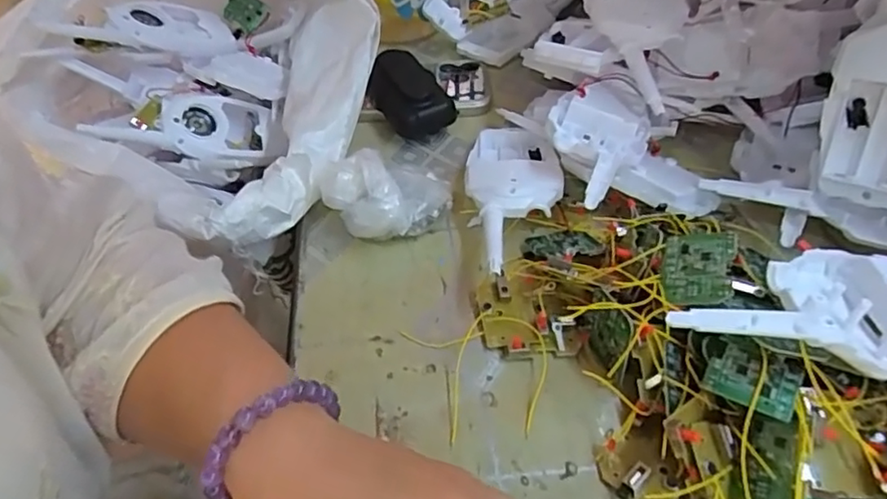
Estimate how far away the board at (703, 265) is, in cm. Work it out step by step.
Endpoints: (659, 269), (731, 269)
Actual size ≈ 3.6 cm
Size in pixels = 731 - 659 = 72 px
Focal length ≈ 610 px
Depth = focal length × actual size / size in pixels = 610 × 3.6 / 72 = 30.5 cm
